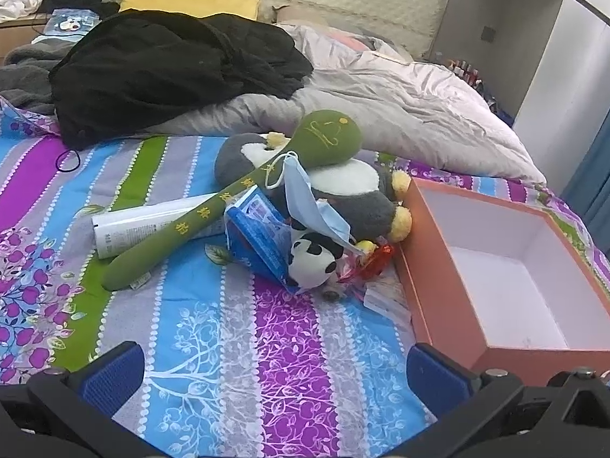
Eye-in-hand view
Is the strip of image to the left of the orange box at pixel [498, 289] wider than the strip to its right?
yes
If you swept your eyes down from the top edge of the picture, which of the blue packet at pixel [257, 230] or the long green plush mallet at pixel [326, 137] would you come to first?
the long green plush mallet
